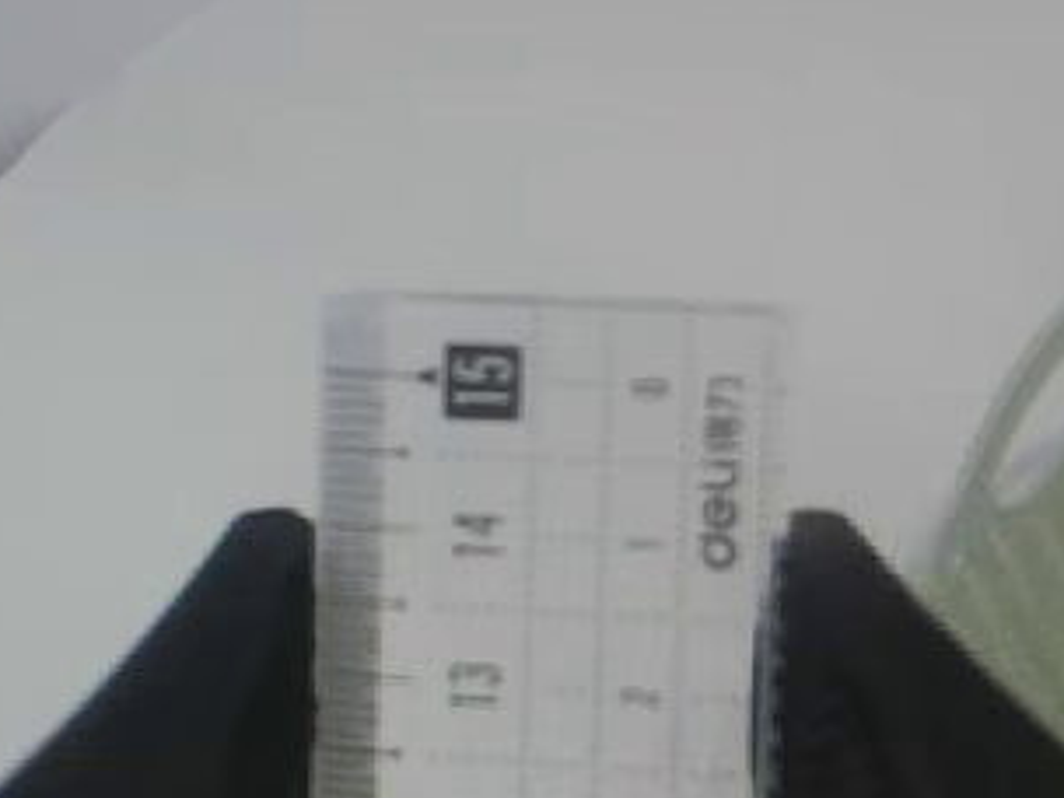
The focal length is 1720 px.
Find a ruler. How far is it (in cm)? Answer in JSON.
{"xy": [551, 474], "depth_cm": 11.2}
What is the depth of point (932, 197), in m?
0.529
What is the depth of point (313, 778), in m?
0.112
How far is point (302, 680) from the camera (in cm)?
10.9
